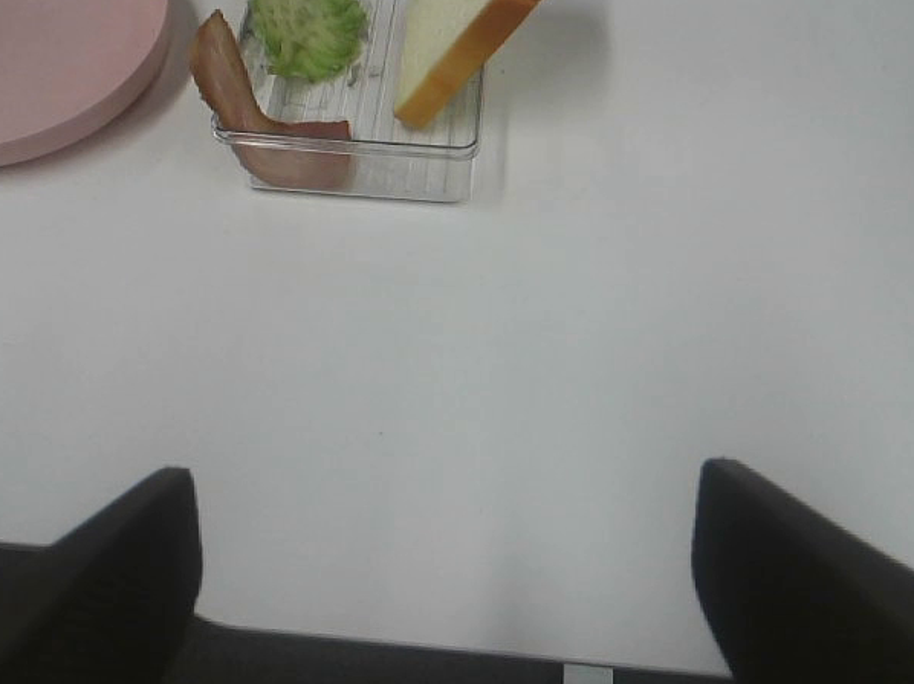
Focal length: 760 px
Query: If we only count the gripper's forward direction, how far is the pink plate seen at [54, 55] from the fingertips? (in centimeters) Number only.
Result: 38.0
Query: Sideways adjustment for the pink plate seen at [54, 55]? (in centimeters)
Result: left 22.0
